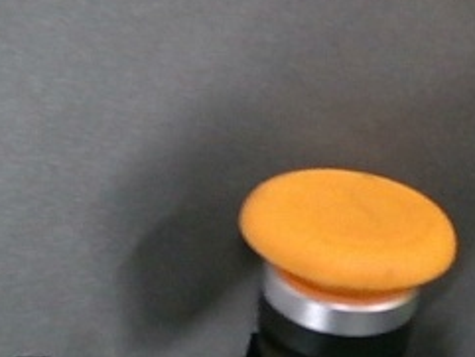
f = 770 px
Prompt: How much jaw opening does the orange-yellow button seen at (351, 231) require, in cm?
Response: 3.7cm

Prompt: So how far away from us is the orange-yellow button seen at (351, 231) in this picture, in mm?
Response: 132mm

